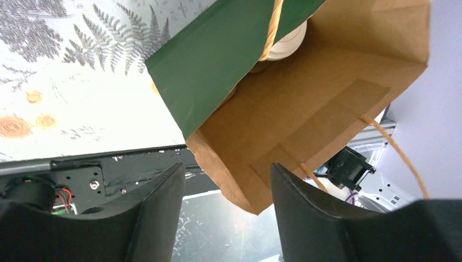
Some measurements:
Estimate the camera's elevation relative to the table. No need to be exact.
~40 centimeters
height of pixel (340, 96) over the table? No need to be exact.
~23 centimeters
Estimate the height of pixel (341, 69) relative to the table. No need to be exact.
~20 centimeters
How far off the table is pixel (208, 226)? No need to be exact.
~0 centimeters
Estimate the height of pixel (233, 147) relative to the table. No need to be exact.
~18 centimeters
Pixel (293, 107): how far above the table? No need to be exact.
~19 centimeters
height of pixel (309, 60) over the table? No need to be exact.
~14 centimeters
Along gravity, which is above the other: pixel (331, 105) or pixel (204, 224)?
Pixel (331, 105)
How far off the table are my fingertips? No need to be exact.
~28 centimeters
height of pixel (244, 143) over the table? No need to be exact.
~19 centimeters
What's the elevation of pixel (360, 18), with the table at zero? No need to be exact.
~21 centimeters
